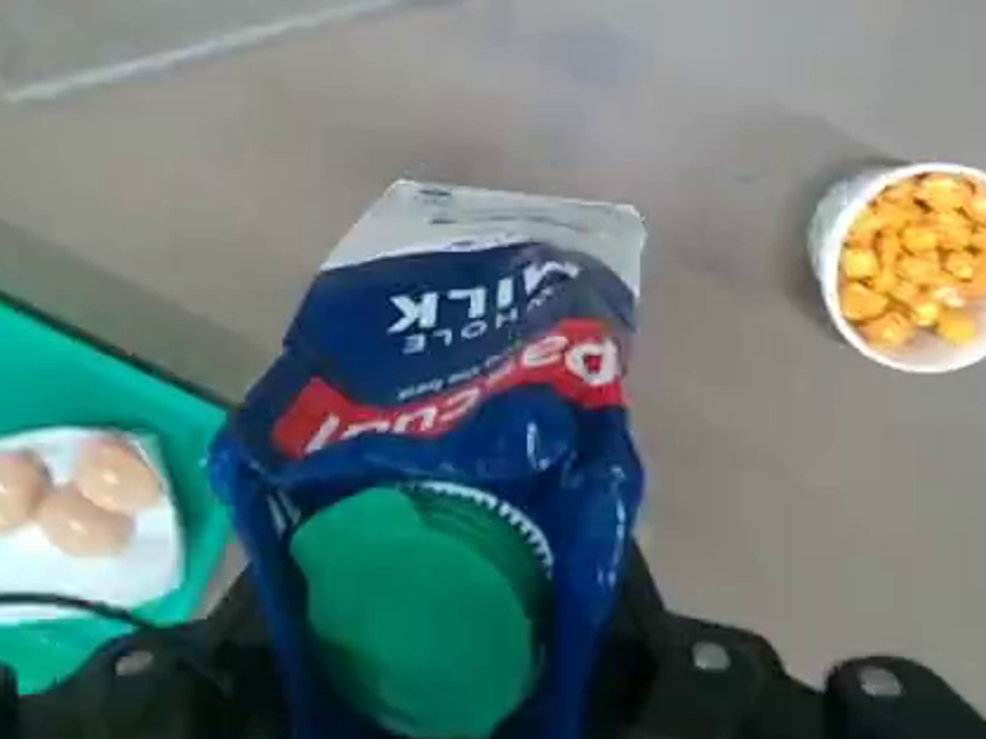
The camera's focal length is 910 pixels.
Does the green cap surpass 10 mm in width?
Yes
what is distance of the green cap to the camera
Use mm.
The green cap sits about 99 mm away.
